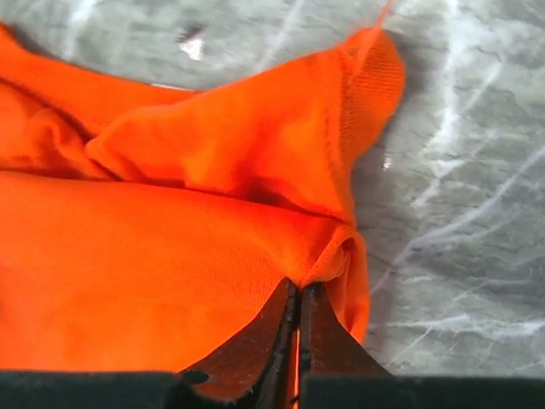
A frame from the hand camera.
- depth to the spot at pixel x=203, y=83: 17.6 centimetres
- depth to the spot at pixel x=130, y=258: 17.5 centimetres
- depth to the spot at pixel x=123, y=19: 18.2 centimetres
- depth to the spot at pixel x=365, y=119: 13.8 centimetres
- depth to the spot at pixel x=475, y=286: 15.4 centimetres
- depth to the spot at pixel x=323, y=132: 13.8 centimetres
